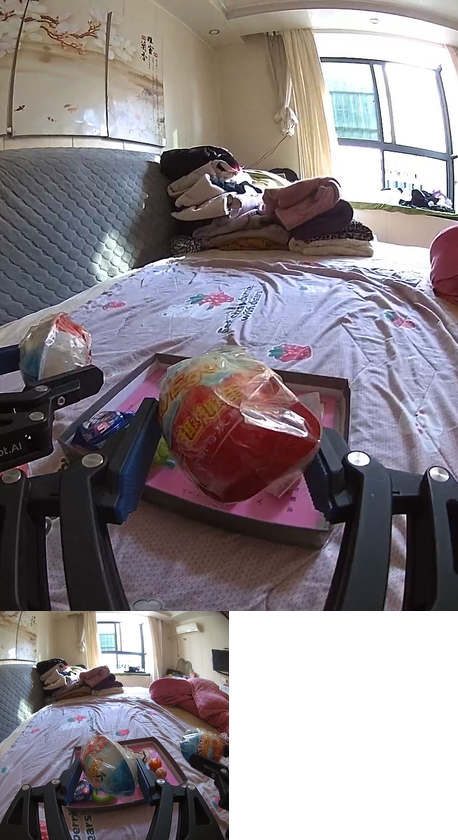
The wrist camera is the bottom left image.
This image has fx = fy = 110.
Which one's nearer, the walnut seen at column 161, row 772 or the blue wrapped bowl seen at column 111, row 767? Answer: The blue wrapped bowl.
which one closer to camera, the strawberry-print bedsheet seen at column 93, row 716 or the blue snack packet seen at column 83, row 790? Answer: The blue snack packet.
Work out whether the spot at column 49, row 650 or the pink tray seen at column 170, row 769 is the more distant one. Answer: The spot at column 49, row 650.
